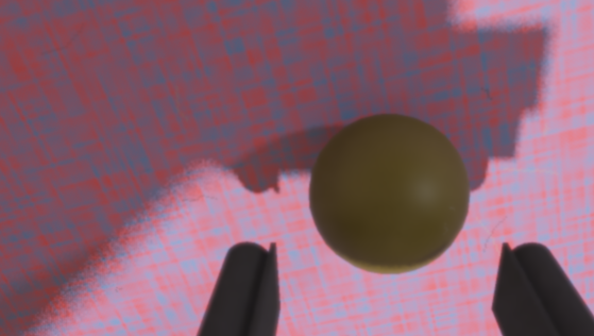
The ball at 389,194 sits 10.5 cm from the camera.
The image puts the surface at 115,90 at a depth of 14.1 cm.
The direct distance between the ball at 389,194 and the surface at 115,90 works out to 8.1 cm.
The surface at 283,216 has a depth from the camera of 15.2 cm.
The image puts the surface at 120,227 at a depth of 15.7 cm.
